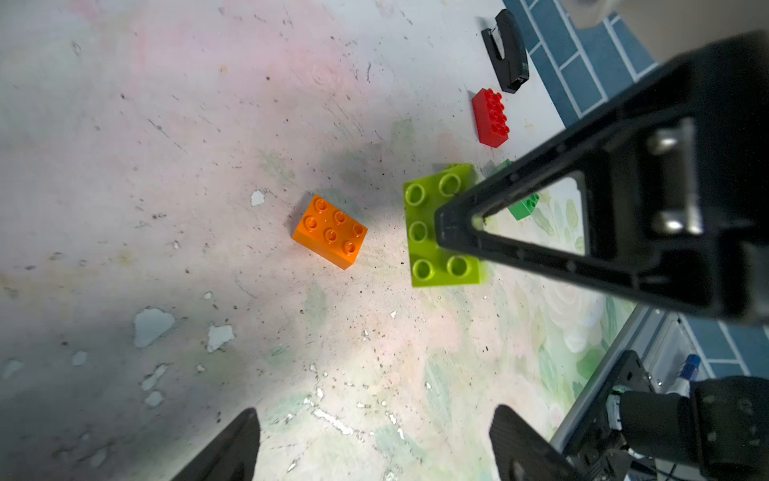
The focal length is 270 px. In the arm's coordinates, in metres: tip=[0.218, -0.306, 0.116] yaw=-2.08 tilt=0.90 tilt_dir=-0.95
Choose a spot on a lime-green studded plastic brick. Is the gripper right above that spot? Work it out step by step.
Lime-green studded plastic brick: at (439, 266)
Where the gripper would land: (304, 383)
Offset right in the image ~ 0.025 m
Offset up in the image ~ 0.051 m
Image right, in the arm's axes = (cos(yaw), sin(yaw)) = (cos(-2.08), sin(-2.08)) = (-0.487, -0.873)
Image up, in the arm's axes = (-sin(yaw), cos(yaw)) = (0.873, -0.487)
Move = offset right * image right + offset up * image up = 0.025 * (-0.487, -0.873) + 0.051 * (0.873, -0.487) = (0.032, -0.047) m
Target = tip + move = (0.218, -0.306) + (0.032, -0.047) = (0.250, -0.353) m
Length of the move = sqrt(0.032**2 + (-0.047)**2) = 0.057 m
Lined up (within 0.02 m)? 0.057 >= 0.02, so no
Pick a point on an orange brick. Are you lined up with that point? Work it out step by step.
Orange brick: at (329, 233)
Where the gripper would land: (304, 383)
Offset right in the image ~ 0.006 m
Offset up in the image ~ 0.095 m
Image right, in the arm's axes = (cos(yaw), sin(yaw)) = (cos(-2.08), sin(-2.08)) = (-0.487, -0.873)
Image up, in the arm's axes = (-sin(yaw), cos(yaw)) = (0.873, -0.487)
Move = offset right * image right + offset up * image up = 0.006 * (-0.487, -0.873) + 0.095 * (0.873, -0.487) = (0.080, -0.052) m
Target = tip + move = (0.218, -0.306) + (0.080, -0.052) = (0.298, -0.358) m
Length of the move = sqrt(0.080**2 + (-0.052)**2) = 0.095 m
Lined up (within 0.02 m)? 0.095 >= 0.02, so no
